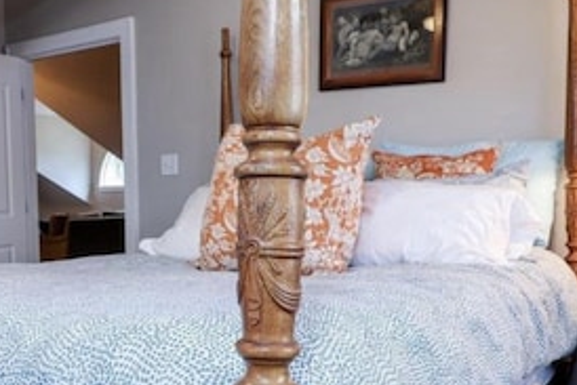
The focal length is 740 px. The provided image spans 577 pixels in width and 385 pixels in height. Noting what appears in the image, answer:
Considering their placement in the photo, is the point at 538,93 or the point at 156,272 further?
the point at 538,93

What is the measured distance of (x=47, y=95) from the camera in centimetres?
608

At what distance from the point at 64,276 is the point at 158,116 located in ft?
6.31

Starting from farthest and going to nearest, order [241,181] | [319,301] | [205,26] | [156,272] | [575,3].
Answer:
1. [205,26]
2. [575,3]
3. [156,272]
4. [319,301]
5. [241,181]

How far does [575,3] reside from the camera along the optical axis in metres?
2.60

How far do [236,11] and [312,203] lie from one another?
1.61 m

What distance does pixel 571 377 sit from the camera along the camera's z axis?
2.23 m

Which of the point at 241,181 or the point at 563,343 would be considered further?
the point at 563,343

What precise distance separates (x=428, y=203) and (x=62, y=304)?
1.30 meters

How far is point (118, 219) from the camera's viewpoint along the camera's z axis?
23.0 ft

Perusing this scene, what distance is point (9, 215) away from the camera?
12.8ft

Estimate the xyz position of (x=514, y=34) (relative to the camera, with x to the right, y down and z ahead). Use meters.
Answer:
(0.79, -0.56, 2.88)

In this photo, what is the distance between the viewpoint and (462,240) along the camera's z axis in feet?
7.18

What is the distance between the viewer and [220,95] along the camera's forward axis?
345 centimetres

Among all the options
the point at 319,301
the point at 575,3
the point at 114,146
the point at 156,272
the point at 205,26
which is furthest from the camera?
the point at 114,146

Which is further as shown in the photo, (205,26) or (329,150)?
(205,26)

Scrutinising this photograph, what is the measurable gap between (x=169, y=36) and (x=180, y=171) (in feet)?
2.16

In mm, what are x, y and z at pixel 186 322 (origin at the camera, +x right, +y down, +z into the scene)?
(-151, 193, 1071)

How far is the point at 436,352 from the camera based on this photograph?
4.33 ft

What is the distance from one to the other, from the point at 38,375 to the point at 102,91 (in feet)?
17.0

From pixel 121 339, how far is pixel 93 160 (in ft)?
26.2

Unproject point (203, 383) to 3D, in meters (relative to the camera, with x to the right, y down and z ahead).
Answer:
(-0.11, 0.25, 0.94)

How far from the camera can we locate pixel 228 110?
3372 millimetres
